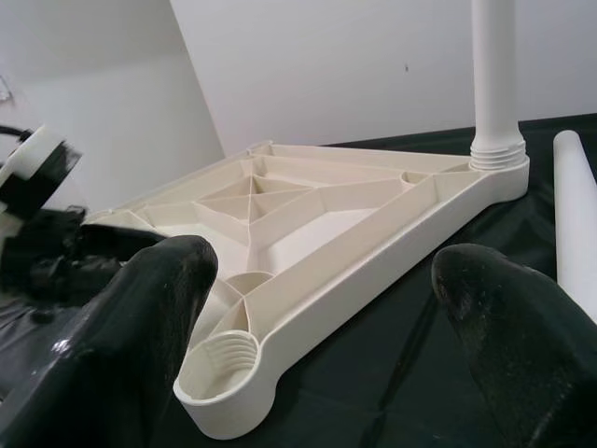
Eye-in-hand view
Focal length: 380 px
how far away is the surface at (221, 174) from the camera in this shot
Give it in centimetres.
57 centimetres.
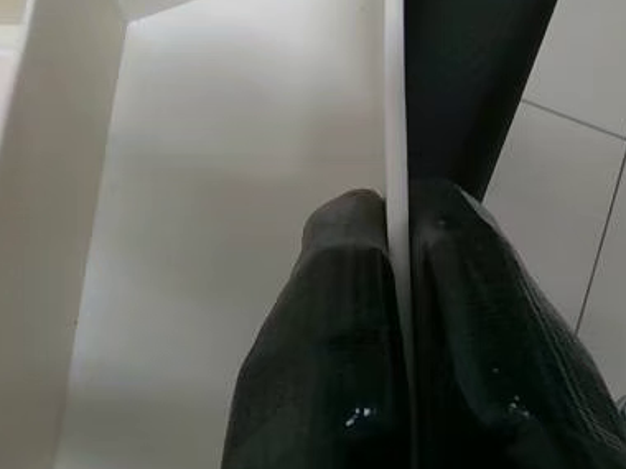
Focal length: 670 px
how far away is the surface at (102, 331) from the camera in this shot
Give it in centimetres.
14 centimetres.
